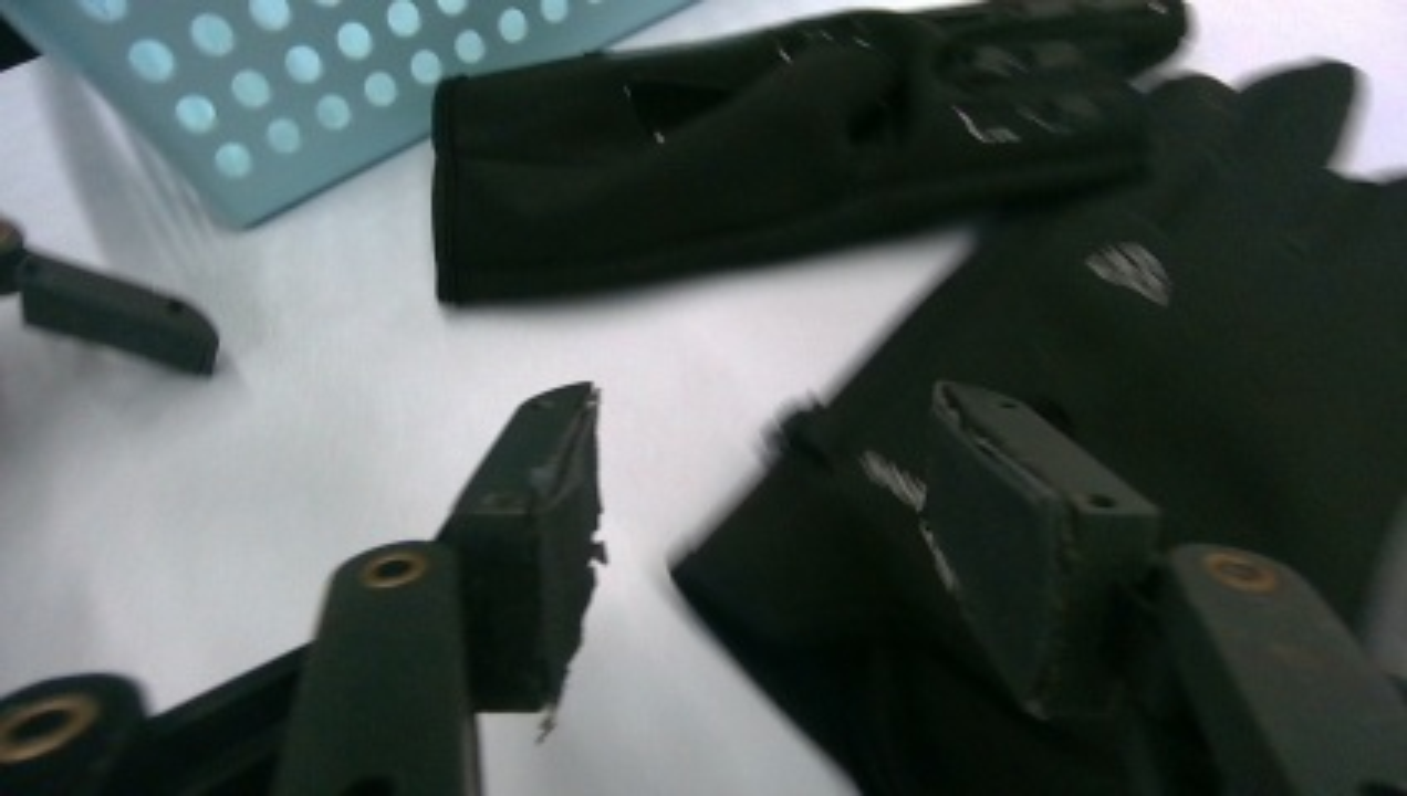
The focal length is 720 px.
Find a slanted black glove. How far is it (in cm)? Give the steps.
Pixel: (781, 150)
Endpoints: (433, 201), (1127, 85)
Size in the image = √((1127 - 433)² + (201 - 85)²) = 704 px
Physical size ≈ 17.8 cm
Depth = focal length × physical size / size in the image = 720 × 17.8 / 704 = 18.2 cm
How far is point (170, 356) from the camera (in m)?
0.175
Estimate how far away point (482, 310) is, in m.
0.189
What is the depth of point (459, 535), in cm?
7.0
